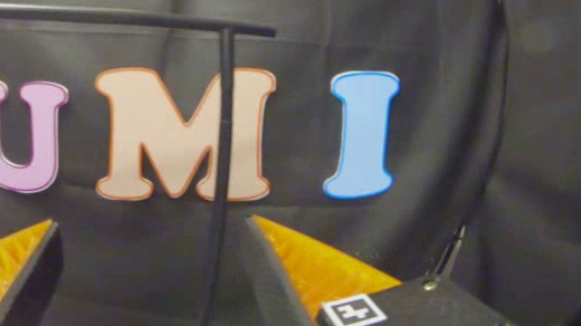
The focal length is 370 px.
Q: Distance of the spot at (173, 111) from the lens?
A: 0.672 m
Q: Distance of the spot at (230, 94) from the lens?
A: 0.399 m
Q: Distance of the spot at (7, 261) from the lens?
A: 0.096 m
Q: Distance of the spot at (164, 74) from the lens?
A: 0.662 m
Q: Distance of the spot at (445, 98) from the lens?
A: 0.807 m
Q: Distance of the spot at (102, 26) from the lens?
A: 0.620 m
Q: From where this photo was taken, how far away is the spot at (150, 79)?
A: 0.647 m
